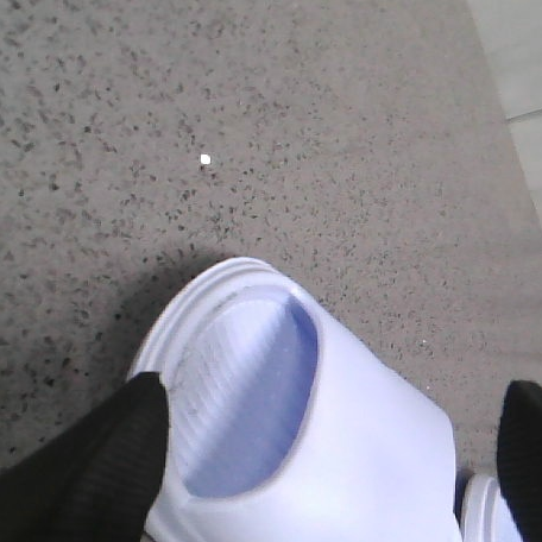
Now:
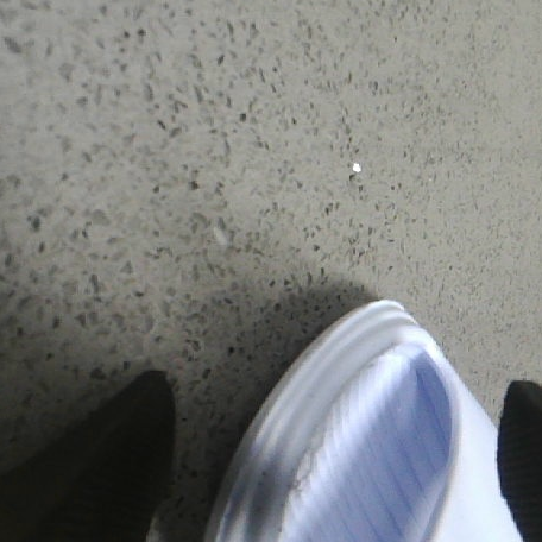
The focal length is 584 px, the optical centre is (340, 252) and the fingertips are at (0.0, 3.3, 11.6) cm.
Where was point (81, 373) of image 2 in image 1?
out of view
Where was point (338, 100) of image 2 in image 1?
[174, 106]
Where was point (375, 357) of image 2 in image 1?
[233, 295]
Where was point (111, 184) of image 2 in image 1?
out of view
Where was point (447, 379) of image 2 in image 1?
[312, 312]
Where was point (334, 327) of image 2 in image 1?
[195, 276]
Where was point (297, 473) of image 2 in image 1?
[174, 379]
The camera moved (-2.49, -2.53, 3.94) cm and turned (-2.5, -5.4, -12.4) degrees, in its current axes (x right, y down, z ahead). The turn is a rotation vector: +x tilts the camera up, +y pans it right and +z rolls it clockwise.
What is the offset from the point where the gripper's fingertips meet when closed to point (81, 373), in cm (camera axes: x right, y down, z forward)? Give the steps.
In image 1: out of view, so can't triangulate
Estimated depth: about 11.3 cm
Right of the camera = (x - centre x) * depth / focal length = (81 - 340) * 11.3 / 584 = -5.0 cm
Down from the camera = (y - centre y) * depth / focal length = (373 - 252) * 11.3 / 584 = 2.3 cm
From the fingertips = (right, down, depth) - fingertips = (-5.0, 2.3, 11.3) - (0.0, 3.3, 11.6) = (-5.0, -1.0, -0.3) cm
Would closing now pinch that exact spot? maybe
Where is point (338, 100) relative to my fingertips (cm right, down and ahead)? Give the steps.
In image 1: (174, 106)
Lens distortion: small
Without the rotation = (174, 106) rotated by (2.5, 5.4, 12.4) degrees = (267, 56)
Disparity in x = 267 - 338 = -71 px
Pixels from centre = 267 - 340 = -73 px
Depth = (focal length * move right - pixels from centre * move ahead) / disparity = (584 * (-2.49) - (-73) * 3.94) / (-71) = (-1454.16 - (-287.62)) / (-71) = -1166.54 / (-71) = 16.4 cm
Right of the camera = (x - centre x) * depth / focal length = (338 - 340) * 16.4 / 584 = -0.1 cm
Down from the camera = (y - centre y) * depth / focal length = (100 - 252) * 16.4 / 584 = -4.3 cm
From the fingertips = (right, down, depth) - fingertips = (-0.1, -4.3, 16.4) - (0.0, 3.3, 11.6) = (-0.1, -7.6, 4.8) cm
Would closing now pinch that exact spot? no
